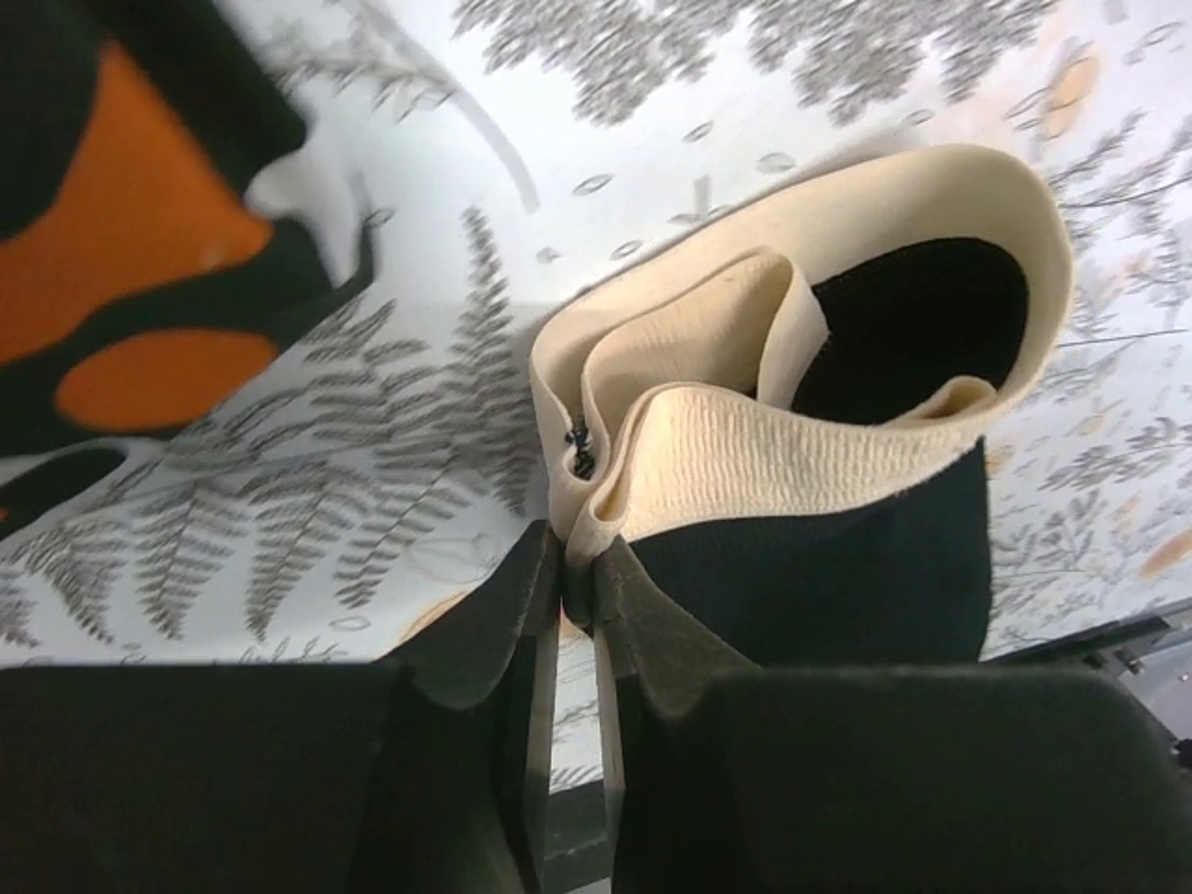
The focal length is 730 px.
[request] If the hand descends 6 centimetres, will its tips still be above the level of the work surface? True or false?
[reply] False
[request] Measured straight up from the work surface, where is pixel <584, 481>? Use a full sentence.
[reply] Measured up from the work surface, pixel <584, 481> is at 3.2 centimetres.
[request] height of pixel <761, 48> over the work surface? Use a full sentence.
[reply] Measured up from the work surface, pixel <761, 48> is at 0.0 centimetres.
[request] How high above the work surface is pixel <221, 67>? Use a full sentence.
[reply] Measured up from the work surface, pixel <221, 67> is at 2.7 centimetres.
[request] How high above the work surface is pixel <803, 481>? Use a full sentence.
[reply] Pixel <803, 481> is 3.6 centimetres above the work surface.
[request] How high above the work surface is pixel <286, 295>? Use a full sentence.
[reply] Pixel <286, 295> is 3.5 centimetres above the work surface.
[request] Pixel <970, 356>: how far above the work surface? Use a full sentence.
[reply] Measured up from the work surface, pixel <970, 356> is at 2.5 centimetres.
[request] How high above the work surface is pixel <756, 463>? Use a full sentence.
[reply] Pixel <756, 463> is 3.2 centimetres above the work surface.
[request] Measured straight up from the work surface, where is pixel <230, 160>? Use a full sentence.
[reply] Measured up from the work surface, pixel <230, 160> is at 2.8 centimetres.
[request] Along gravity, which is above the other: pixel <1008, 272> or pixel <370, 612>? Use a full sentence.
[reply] The one that's higher is pixel <1008, 272>.
